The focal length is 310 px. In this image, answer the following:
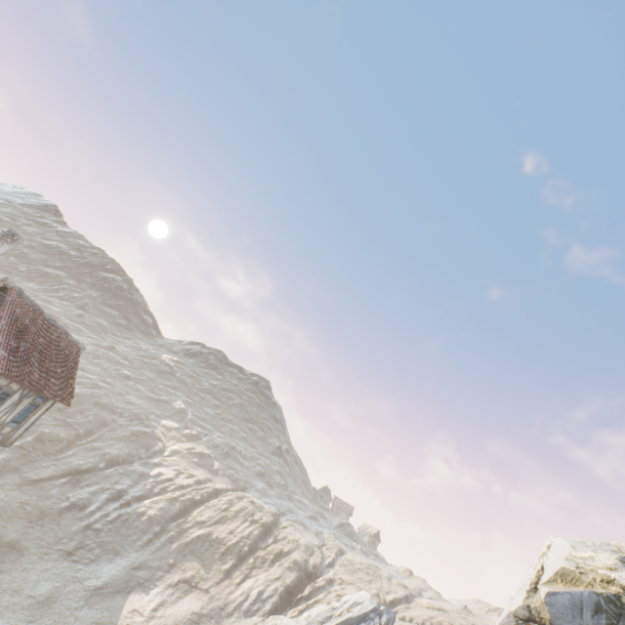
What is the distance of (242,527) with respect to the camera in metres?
40.6

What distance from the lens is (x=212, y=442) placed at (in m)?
64.2

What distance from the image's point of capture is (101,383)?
2242 inches

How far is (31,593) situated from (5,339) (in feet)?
72.2

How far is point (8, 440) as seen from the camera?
16.4 meters

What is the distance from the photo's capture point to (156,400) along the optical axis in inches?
2670

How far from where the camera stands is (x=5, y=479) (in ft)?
96.2

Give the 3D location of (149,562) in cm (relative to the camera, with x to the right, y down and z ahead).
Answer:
(-1567, 2413, 3011)

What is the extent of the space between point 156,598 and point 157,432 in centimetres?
2986

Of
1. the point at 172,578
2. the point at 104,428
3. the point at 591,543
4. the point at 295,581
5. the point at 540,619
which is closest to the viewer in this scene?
the point at 540,619

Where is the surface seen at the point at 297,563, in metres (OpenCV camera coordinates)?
(-1.82, 30.23, 37.56)

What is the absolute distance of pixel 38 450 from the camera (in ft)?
113

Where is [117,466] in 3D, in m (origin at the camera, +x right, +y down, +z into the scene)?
(-25.21, 19.90, 40.44)

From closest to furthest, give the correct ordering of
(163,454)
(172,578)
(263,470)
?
(172,578) → (163,454) → (263,470)

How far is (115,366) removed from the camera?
68.9 meters

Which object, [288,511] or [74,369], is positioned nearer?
[74,369]

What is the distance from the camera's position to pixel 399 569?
58.4 metres

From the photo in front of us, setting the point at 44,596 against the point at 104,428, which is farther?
the point at 104,428

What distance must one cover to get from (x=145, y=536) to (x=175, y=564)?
4.23 meters

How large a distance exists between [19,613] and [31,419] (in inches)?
598

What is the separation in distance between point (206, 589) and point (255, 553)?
371 inches

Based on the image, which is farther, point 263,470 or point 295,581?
point 263,470

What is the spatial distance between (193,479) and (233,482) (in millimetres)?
9728
